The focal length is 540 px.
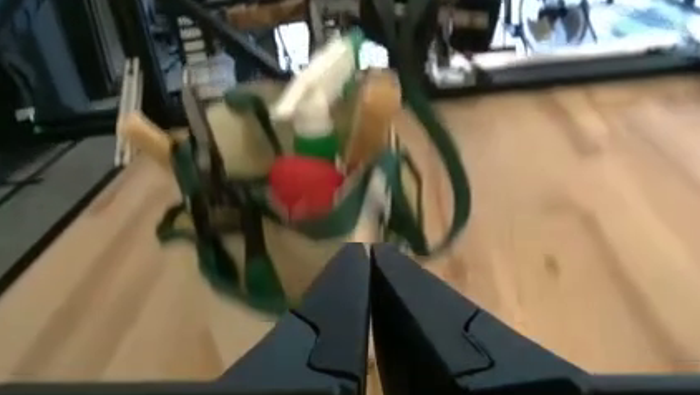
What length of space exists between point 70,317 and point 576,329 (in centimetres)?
36.0

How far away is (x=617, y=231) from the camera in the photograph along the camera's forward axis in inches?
16.51

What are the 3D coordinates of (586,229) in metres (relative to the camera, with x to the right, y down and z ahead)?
(0.183, 0.025, 0.427)

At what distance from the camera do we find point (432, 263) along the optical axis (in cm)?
41.5

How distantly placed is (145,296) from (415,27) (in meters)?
0.33

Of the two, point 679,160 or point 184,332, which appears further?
point 679,160

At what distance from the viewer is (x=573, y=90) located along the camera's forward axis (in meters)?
0.69

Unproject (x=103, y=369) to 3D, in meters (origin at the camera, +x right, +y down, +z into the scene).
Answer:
(-0.164, 0.114, 0.354)

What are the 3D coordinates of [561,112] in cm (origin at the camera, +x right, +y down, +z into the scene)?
(24.4, -9.9, 63.1)

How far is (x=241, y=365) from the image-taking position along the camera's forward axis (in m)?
0.06

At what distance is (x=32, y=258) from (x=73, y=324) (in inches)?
5.30

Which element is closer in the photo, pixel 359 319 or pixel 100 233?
pixel 359 319

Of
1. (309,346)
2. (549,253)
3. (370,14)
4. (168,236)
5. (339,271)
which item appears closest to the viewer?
(309,346)

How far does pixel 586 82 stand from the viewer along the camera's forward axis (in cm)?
69.7

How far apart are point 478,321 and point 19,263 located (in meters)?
0.52

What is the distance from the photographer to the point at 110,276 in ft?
1.48

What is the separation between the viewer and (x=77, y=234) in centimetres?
52.0

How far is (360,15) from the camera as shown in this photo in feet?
1.65

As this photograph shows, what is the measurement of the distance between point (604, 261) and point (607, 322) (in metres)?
0.06

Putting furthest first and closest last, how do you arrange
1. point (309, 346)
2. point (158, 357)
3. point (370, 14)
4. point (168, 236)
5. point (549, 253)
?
point (370, 14) > point (549, 253) > point (158, 357) > point (168, 236) > point (309, 346)

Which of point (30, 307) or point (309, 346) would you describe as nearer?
point (309, 346)

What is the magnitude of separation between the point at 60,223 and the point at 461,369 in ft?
1.89

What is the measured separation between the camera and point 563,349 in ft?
1.07
